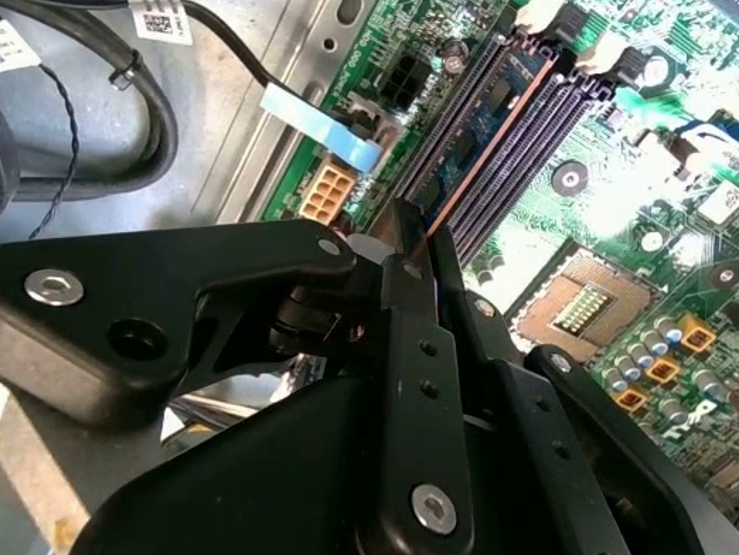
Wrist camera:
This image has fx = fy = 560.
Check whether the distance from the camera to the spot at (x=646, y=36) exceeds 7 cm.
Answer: yes
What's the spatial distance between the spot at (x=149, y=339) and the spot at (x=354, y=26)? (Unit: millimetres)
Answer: 121
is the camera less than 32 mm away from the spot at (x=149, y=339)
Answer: no
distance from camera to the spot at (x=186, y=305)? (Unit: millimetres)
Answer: 78
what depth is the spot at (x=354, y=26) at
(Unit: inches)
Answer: 6.3
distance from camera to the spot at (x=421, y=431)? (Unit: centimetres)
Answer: 7.3
